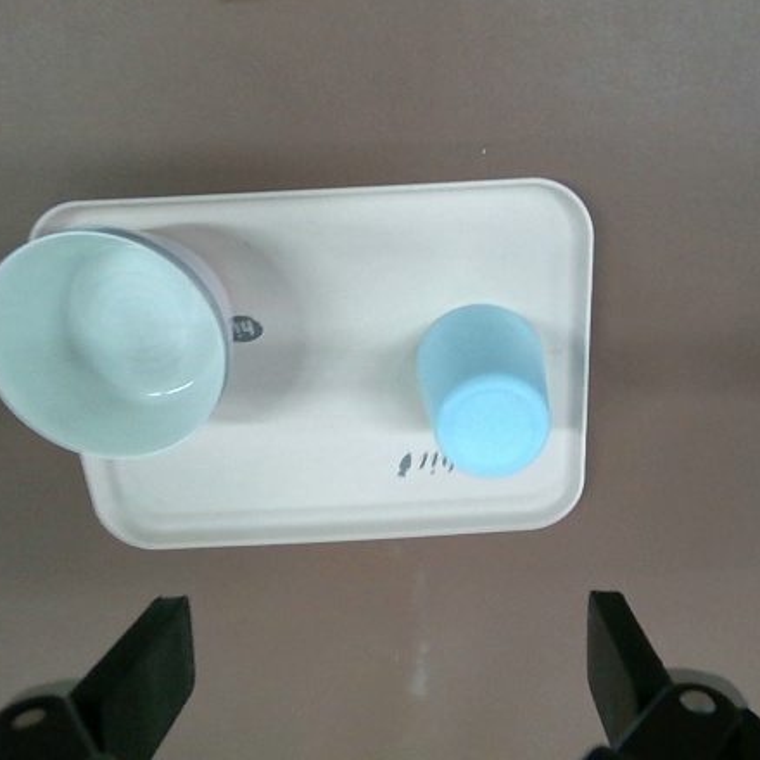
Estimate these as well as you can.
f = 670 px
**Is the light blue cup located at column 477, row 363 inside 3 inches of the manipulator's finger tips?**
No

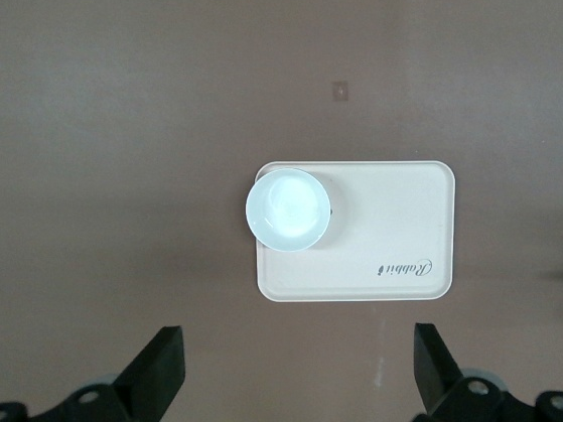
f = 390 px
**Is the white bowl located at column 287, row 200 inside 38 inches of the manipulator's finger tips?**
Yes

